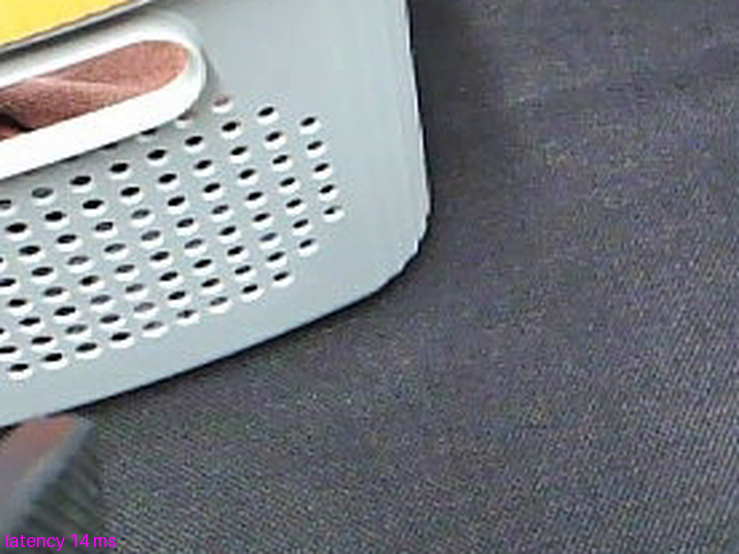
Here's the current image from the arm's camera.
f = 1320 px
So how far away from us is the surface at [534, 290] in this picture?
approx. 436 millimetres
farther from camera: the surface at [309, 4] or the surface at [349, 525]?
the surface at [349, 525]
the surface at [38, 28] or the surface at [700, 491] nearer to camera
the surface at [38, 28]
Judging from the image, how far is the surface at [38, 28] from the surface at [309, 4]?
approx. 68 millimetres
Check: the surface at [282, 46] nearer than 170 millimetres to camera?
nope
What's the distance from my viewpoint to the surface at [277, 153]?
approx. 361 millimetres
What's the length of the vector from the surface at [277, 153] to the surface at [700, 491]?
approx. 156 millimetres
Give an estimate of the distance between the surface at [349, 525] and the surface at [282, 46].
approx. 148 millimetres
